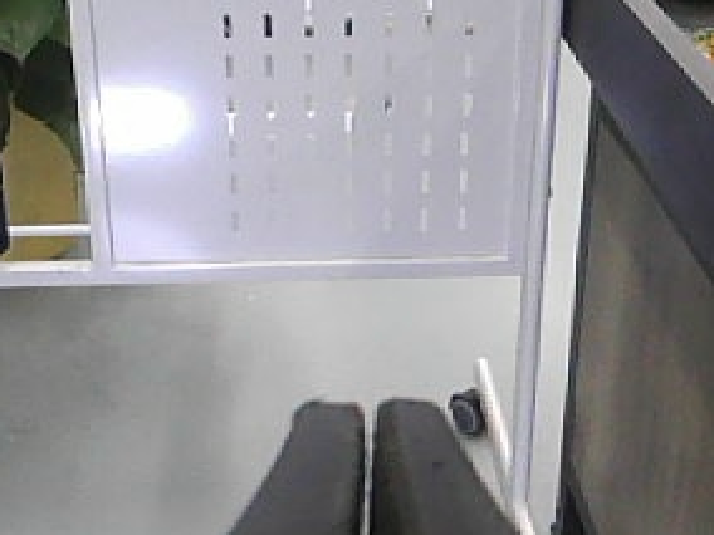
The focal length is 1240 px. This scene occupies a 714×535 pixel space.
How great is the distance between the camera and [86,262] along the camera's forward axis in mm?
1293

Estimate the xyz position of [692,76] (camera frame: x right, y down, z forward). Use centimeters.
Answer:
(23.8, -13.6, 87.5)

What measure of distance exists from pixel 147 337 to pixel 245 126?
2.668ft

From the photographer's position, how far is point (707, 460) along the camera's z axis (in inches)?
43.83

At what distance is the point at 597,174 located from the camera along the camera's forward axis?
1.48 metres

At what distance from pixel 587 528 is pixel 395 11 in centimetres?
71.6

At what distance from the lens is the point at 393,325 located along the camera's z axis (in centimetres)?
190.9

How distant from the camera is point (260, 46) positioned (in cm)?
118.9

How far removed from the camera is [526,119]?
3.938 ft

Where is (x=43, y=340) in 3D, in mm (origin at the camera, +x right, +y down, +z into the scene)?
(-489, 113, 1965)

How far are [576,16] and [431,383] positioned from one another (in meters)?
0.76

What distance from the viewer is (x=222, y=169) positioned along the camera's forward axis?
4.110ft

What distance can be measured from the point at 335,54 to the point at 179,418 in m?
0.75

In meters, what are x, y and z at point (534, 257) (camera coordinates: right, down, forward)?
(0.180, -0.010, 1.267)

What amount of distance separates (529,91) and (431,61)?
0.10 m

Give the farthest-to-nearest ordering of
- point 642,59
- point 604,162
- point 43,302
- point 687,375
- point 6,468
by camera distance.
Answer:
point 43,302 → point 6,468 → point 604,162 → point 687,375 → point 642,59

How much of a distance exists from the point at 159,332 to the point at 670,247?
102.0 cm

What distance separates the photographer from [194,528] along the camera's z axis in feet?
5.13

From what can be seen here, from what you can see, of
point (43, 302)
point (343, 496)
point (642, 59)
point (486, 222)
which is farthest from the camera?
point (43, 302)

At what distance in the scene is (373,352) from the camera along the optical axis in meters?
1.86

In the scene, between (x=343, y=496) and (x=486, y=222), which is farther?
(x=486, y=222)

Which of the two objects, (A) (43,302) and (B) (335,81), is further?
(A) (43,302)

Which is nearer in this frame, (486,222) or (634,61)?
(634,61)
